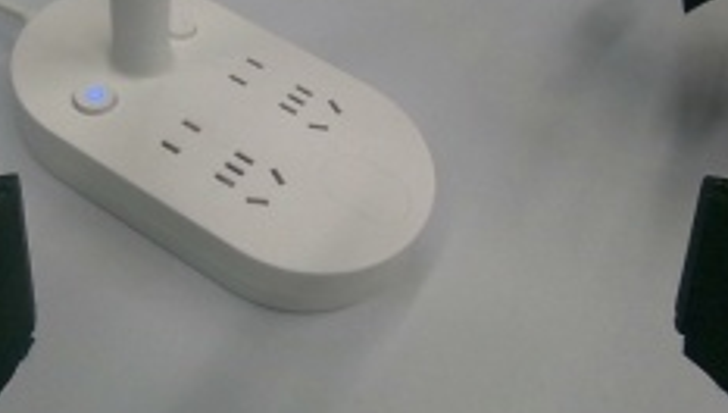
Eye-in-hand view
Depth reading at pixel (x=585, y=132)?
34.6 cm
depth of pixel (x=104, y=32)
26.4 cm
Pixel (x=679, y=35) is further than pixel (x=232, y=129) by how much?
16.0 cm
